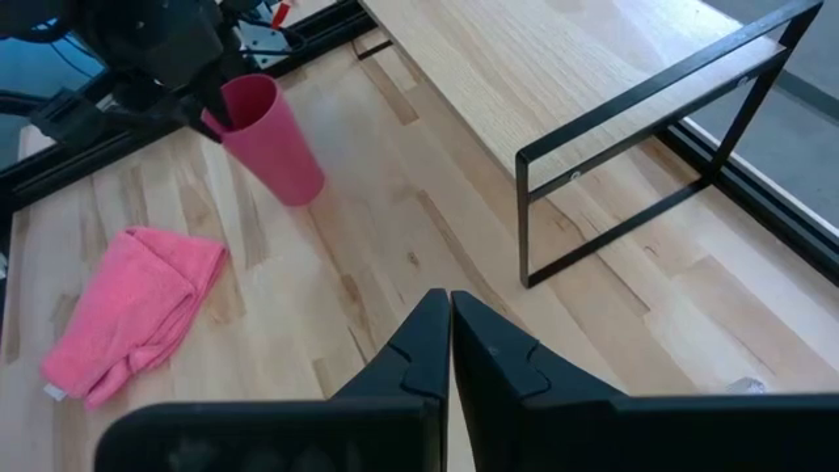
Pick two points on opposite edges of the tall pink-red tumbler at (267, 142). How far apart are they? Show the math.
Actual span: about 6.5 cm
Edges: (242, 163), (295, 120)
Span in pixels = sqrt((295 - 242)^2 + (163 - 120)^2) = 68 px
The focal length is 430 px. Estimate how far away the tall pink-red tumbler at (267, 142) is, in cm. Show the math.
Distance = focal length * actual span / span in pixels = 430 * 6.5 / 68 = 41.1 cm
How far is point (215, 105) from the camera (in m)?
0.357
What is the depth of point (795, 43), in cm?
27.1
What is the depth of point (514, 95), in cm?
30.0
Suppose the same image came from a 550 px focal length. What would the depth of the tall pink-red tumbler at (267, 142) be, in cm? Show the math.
Distance = focal length * actual span / span in pixels = 550 * 6.5 / 68 = 52.6 cm
